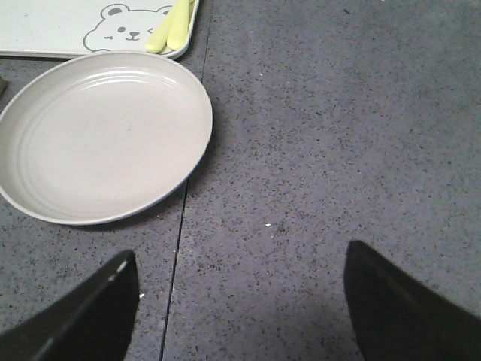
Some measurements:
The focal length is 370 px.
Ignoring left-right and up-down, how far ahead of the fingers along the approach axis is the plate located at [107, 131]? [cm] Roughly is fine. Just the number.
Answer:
25
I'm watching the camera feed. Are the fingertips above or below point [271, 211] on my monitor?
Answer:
below
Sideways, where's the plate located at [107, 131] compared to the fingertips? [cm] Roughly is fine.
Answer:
left by 13
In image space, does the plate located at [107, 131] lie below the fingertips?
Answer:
no
